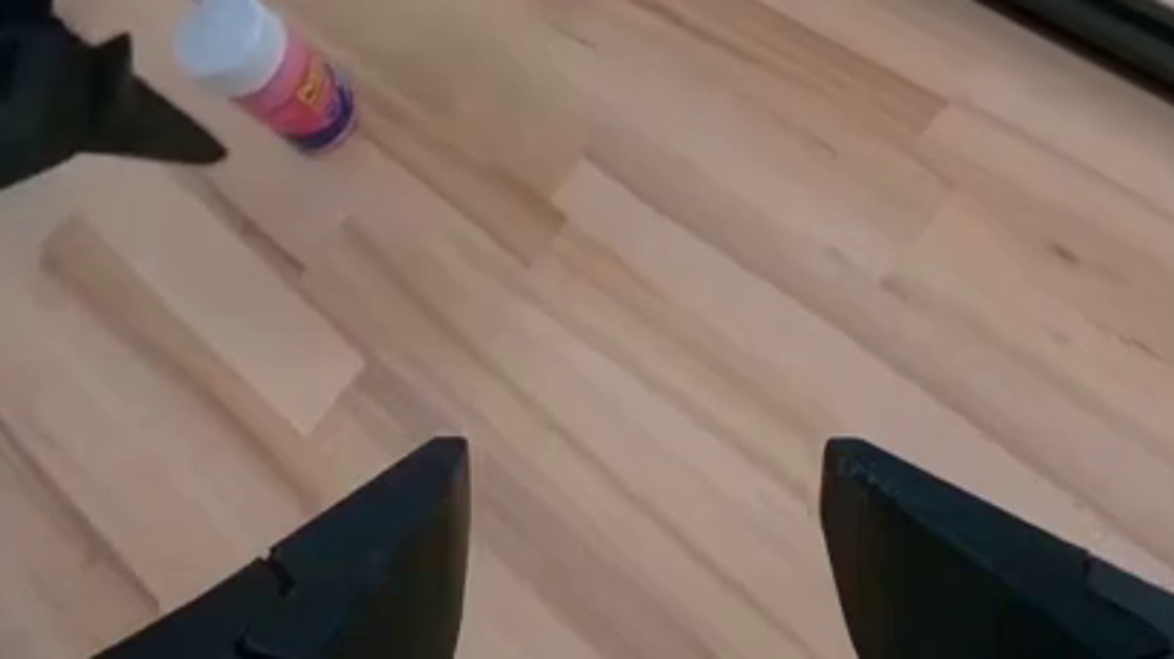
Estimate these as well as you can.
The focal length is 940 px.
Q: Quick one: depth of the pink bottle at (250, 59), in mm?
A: 349 mm
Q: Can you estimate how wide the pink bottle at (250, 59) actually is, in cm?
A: 3.5 cm
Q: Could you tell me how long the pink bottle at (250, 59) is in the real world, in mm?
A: 79 mm
